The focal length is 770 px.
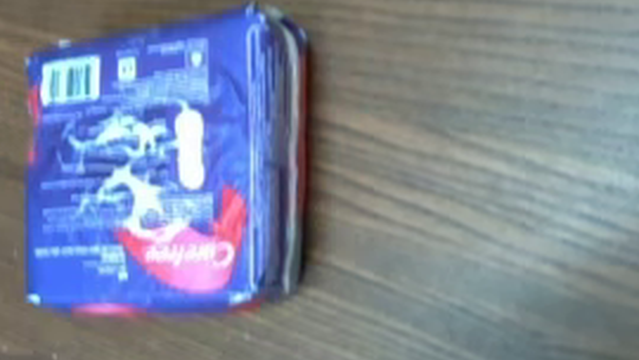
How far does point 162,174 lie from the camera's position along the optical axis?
1.064 feet

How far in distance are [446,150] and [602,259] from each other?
81mm

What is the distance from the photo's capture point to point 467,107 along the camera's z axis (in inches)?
13.24

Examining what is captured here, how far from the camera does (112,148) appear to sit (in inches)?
13.15

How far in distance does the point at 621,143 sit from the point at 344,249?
5.13 inches

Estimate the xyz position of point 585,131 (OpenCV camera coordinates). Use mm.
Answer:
(113, -20, 317)

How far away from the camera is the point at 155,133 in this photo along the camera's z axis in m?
0.327

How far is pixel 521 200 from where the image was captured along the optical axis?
1.068 ft

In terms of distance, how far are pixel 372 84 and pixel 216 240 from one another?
4.04 inches

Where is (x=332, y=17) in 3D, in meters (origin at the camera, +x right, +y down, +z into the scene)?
(0.007, -0.077, 0.363)

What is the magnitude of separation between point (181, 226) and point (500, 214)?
0.444 feet

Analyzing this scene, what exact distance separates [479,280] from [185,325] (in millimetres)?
147

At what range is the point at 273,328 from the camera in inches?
14.40

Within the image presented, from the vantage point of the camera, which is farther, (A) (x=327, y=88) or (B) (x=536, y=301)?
(A) (x=327, y=88)

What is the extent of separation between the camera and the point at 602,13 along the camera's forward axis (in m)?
0.317

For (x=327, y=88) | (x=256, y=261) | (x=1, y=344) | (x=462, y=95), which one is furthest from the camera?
(x=1, y=344)

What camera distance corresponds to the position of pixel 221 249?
0.314 metres

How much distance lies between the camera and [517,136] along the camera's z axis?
12.90 inches

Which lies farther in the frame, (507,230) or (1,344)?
(1,344)

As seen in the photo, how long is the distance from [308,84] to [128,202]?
10.0 centimetres

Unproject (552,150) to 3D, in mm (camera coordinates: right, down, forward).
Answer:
(100, -13, 322)

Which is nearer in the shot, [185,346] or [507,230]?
[507,230]

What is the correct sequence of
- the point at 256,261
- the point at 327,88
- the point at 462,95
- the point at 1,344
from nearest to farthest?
the point at 256,261
the point at 462,95
the point at 327,88
the point at 1,344
